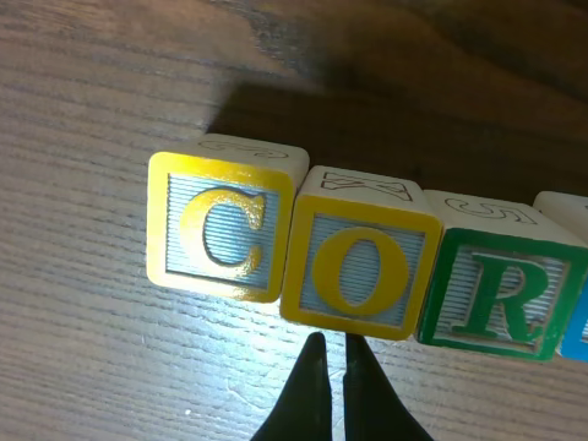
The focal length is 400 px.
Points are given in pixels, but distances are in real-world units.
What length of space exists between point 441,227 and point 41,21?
11.1 cm

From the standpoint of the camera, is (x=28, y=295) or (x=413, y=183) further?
(x=28, y=295)

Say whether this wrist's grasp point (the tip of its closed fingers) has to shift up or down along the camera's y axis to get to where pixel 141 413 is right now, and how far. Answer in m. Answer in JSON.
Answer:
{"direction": "down", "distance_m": 0.033}

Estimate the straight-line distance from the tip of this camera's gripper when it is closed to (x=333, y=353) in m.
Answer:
0.03

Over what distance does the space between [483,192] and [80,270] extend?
0.398ft

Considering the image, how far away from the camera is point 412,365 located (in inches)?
4.80

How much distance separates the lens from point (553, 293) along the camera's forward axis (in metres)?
0.08

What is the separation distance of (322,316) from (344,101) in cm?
5.4

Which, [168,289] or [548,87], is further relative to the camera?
[168,289]

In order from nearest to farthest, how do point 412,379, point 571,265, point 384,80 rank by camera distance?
point 571,265, point 384,80, point 412,379

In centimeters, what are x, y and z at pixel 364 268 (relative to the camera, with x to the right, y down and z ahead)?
(1.4, 1.0, 8.0)

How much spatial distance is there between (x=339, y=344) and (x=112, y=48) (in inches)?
4.12

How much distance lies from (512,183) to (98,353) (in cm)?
13.9

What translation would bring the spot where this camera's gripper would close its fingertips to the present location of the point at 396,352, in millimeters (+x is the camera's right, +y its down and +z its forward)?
(25, 6, 27)

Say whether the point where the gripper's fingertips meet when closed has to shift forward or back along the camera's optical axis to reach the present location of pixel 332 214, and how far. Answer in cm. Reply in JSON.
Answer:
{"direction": "back", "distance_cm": 1.7}

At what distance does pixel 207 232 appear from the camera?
0.08 meters

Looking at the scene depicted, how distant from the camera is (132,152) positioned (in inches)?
4.45

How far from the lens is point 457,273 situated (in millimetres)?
78

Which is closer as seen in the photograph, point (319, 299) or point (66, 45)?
point (319, 299)

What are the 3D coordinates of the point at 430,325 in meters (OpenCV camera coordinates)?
(0.029, 0.022, 0.082)

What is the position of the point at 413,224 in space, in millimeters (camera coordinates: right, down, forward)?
(23, 1, 76)

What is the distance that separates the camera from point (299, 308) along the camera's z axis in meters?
0.09

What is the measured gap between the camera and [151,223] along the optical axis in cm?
8.5

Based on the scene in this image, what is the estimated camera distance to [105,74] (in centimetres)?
10.7

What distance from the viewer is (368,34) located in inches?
3.74

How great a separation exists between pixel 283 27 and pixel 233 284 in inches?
2.48

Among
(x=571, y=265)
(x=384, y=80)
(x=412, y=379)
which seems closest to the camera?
(x=571, y=265)
